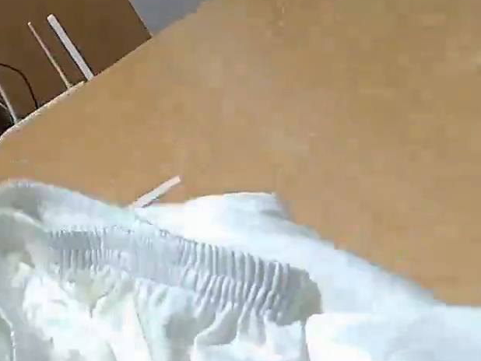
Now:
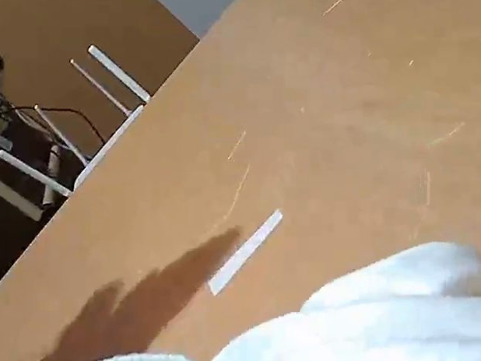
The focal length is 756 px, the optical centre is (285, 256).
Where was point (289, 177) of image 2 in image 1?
[189, 159]
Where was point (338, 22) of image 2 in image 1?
[259, 56]
